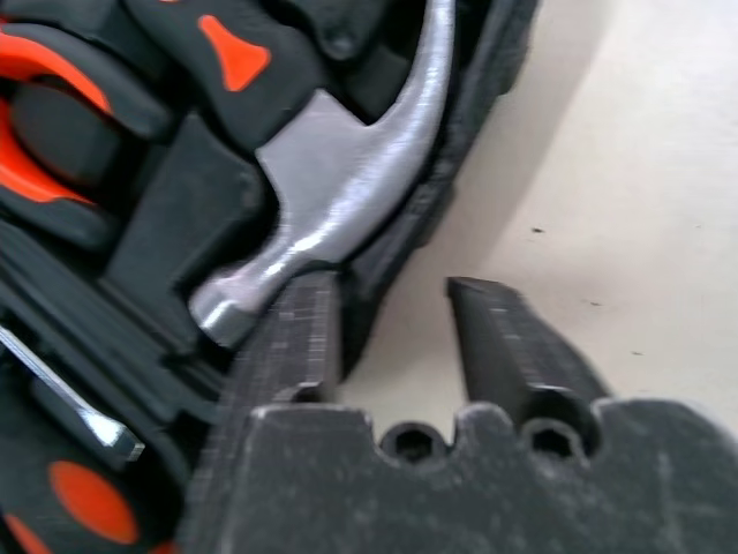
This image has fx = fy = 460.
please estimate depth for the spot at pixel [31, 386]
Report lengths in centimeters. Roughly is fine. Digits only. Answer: 13
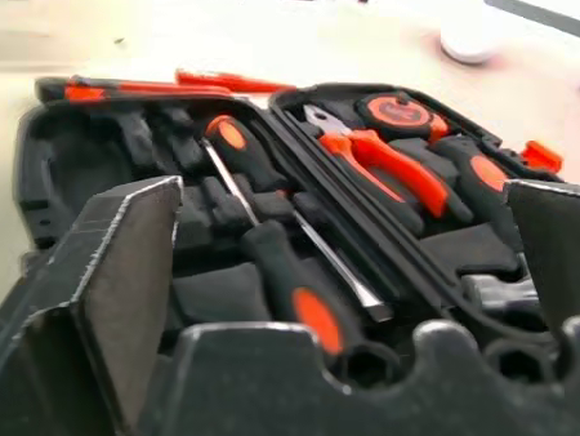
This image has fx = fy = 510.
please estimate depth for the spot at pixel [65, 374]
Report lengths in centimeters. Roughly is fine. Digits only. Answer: 7
